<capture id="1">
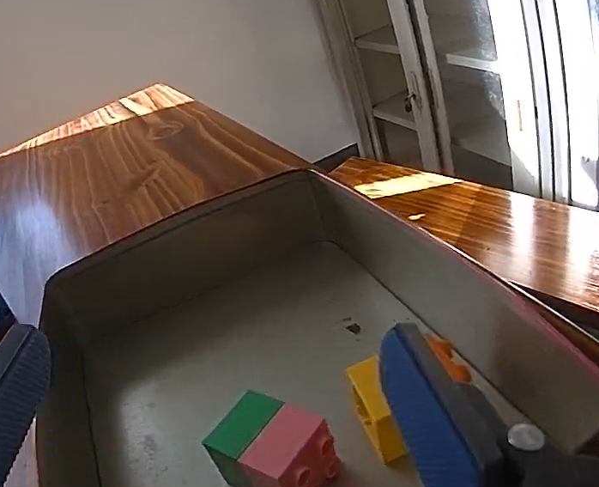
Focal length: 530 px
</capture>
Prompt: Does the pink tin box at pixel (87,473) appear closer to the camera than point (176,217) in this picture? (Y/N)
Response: Y

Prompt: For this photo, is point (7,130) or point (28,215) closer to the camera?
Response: point (28,215)

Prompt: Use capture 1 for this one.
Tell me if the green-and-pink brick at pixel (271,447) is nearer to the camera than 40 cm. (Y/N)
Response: Y

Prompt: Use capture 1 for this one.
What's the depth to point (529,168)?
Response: roughly 110.7 cm

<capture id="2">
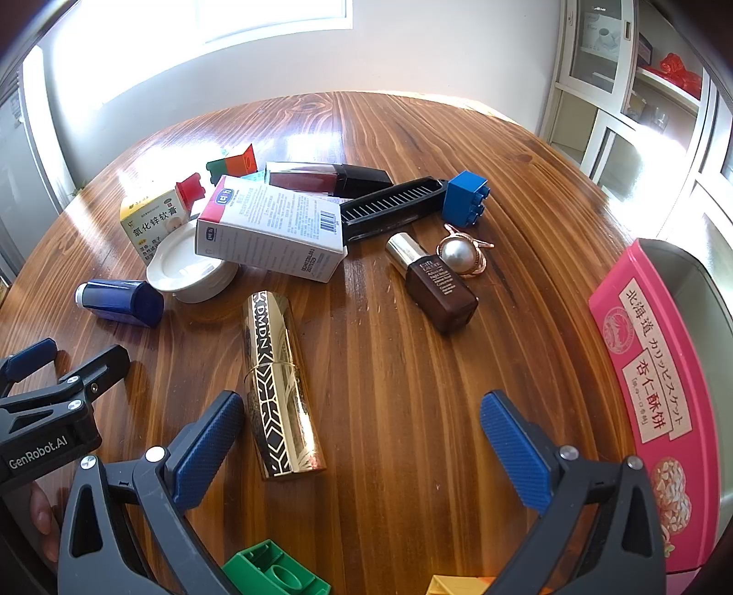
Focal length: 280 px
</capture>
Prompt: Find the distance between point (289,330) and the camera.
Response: roughly 11.9 cm

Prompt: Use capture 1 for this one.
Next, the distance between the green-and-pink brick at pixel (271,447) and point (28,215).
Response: roughly 47.4 cm

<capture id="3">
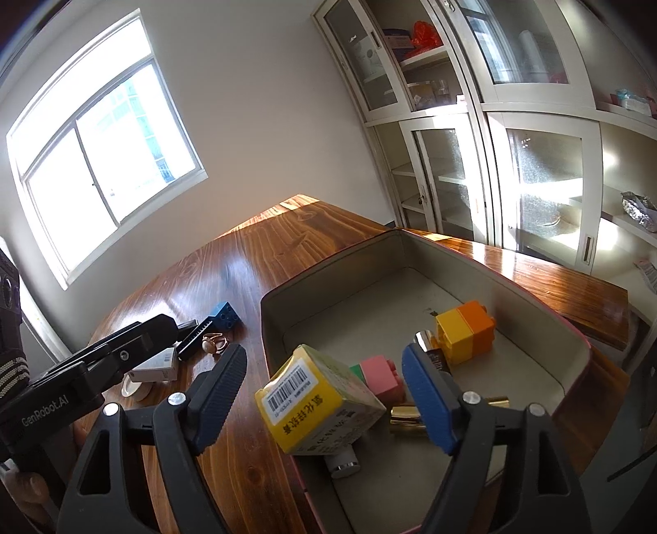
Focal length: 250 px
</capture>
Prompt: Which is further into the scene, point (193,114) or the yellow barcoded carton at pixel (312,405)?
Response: point (193,114)

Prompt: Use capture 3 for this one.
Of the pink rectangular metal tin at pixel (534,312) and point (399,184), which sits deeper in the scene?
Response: point (399,184)

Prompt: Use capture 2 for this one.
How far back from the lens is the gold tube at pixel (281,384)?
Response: roughly 9.8 cm

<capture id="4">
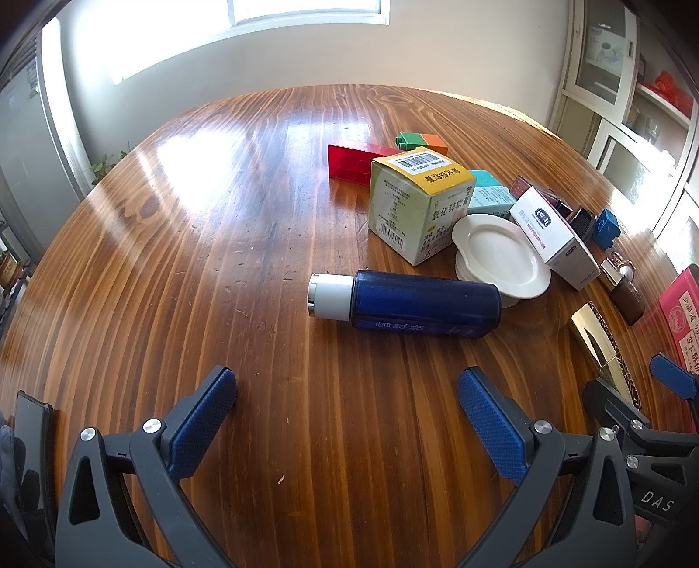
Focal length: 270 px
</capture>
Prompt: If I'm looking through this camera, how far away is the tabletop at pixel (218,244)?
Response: roughly 16.8 cm

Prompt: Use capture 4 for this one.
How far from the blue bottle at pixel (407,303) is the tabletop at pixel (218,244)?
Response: roughly 13.3 cm

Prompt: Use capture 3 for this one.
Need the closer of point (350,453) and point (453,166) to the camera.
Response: point (350,453)

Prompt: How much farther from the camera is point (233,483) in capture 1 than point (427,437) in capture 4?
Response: 10.8 cm

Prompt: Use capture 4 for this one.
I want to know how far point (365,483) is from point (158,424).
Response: roughly 8.0 cm

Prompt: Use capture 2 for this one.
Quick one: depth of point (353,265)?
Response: roughly 16.4 cm

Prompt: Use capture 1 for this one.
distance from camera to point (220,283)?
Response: roughly 33.6 cm

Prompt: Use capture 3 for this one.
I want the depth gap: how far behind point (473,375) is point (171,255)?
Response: roughly 112.6 cm

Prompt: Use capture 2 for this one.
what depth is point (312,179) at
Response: roughly 17.1 cm

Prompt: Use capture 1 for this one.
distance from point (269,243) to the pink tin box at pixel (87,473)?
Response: roughly 18.4 cm

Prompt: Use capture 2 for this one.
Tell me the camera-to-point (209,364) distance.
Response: roughly 12.5 cm

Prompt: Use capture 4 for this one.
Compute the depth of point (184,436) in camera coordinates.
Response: roughly 6.4 cm

